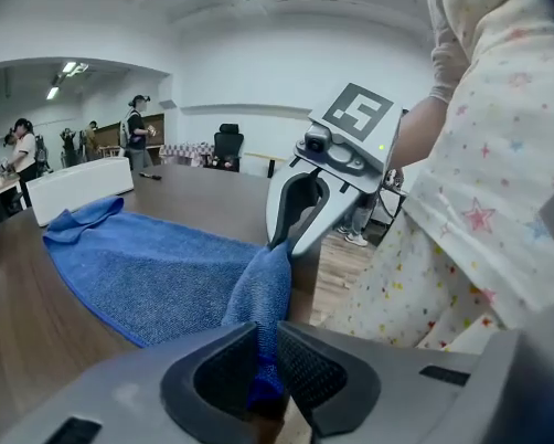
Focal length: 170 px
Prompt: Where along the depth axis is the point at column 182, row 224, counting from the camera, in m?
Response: 0.239 m

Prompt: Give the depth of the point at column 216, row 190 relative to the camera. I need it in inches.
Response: 16.4 in

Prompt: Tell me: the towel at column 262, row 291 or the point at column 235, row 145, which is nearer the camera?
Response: The towel at column 262, row 291

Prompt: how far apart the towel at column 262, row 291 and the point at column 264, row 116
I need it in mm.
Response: 2897 mm

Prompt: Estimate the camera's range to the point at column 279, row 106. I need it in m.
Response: 2.306 m

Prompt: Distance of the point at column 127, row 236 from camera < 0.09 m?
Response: No

